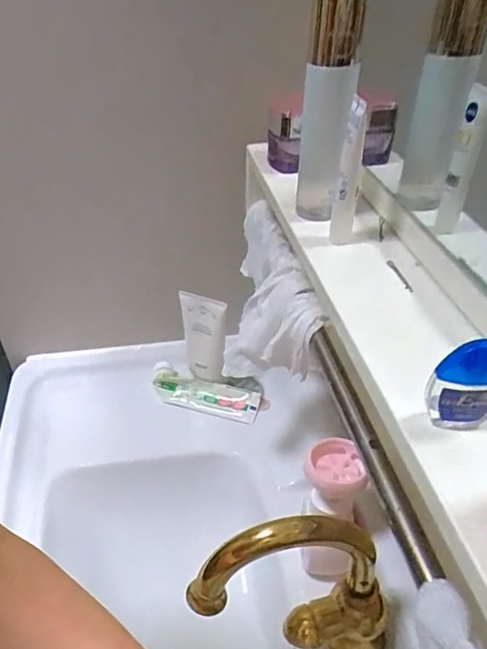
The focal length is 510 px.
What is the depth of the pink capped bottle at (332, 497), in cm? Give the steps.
Endpoints: (336, 437), (331, 581)
True size ≈ 15.9 cm
Apparent size = √((336 - 331)² + (581 - 437)²) = 144 px
Distance from the camera = focal length × true size / apparent size = 510 × 15.9 / 144 = 56.3 cm
